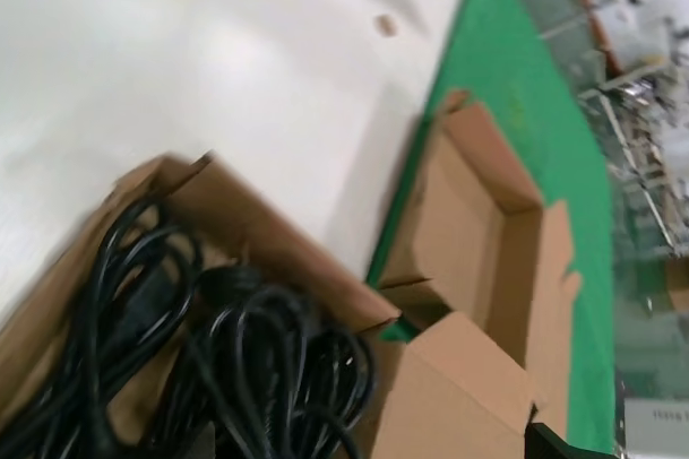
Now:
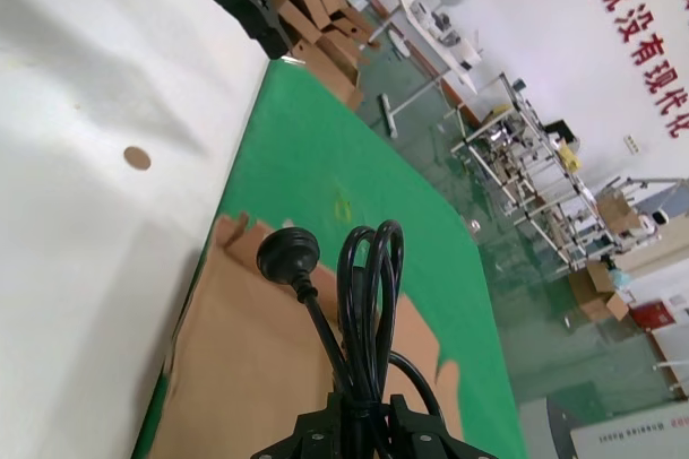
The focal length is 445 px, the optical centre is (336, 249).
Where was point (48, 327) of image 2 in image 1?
[335, 139]
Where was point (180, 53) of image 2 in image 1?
out of view
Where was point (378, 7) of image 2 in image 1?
out of view
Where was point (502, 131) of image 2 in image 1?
[645, 86]
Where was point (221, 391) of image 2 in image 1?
[426, 227]
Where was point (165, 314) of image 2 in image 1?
[397, 157]
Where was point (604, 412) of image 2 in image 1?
[659, 398]
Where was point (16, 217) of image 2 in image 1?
[319, 52]
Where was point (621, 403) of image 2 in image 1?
[680, 396]
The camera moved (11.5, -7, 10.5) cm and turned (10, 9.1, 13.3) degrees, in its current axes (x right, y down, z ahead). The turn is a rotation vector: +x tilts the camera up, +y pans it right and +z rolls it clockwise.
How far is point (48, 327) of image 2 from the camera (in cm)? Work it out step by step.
In image 1: (335, 139)
Lens distortion: small
Without the rotation = (335, 139) rotated by (-10, -9.1, -13.3) degrees = (249, 228)
Shift in x = 249 - 48 = 201 px
Pixels from centre = 249 - 336 = -87 px
Depth = (focal length * move right - pixels from centre * move ahead) / shift = (445 * 11.5 - (-87) * 10.5) / 201 = (5117.5 - (-913.5)) / 201 = 6031 / 201 = 30.0 cm
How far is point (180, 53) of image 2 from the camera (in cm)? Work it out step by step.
In image 1: out of view, so can't triangulate
Depth by eye: about 54.7 cm
